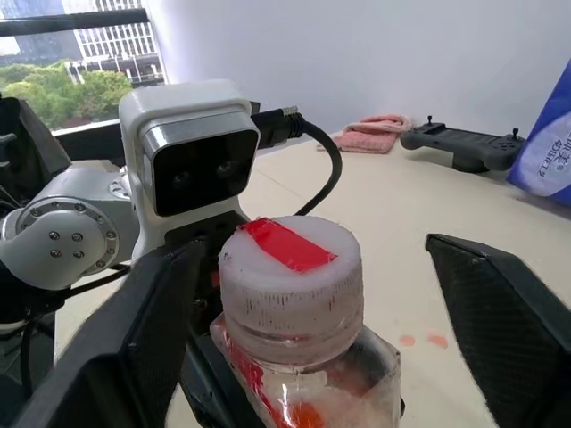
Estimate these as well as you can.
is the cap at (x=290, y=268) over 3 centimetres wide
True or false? True
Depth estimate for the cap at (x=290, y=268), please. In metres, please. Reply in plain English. The z-distance from the camera to the cap at (x=290, y=268) is 0.094 metres.
